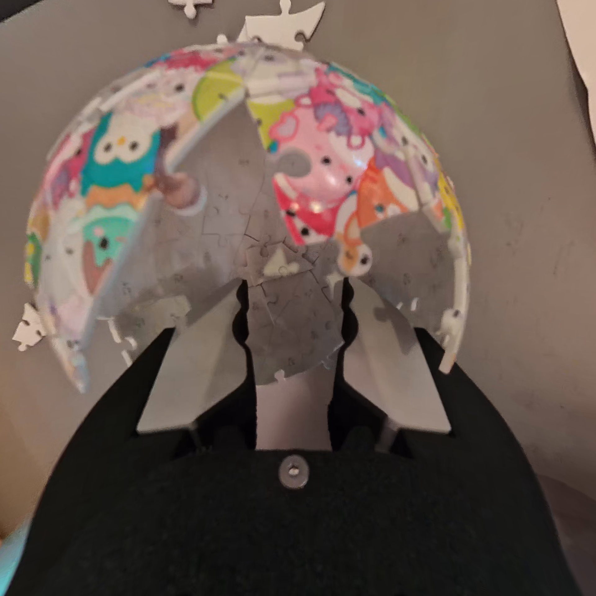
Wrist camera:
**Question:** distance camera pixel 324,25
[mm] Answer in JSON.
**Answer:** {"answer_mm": 129}

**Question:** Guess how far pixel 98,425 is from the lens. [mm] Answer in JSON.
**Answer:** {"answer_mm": 61}

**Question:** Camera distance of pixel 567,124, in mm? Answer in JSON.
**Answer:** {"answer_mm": 128}

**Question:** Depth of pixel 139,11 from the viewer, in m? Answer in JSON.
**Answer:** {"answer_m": 0.138}

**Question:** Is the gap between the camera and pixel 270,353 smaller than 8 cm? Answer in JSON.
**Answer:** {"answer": false}

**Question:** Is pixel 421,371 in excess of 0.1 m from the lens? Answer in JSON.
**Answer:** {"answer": false}

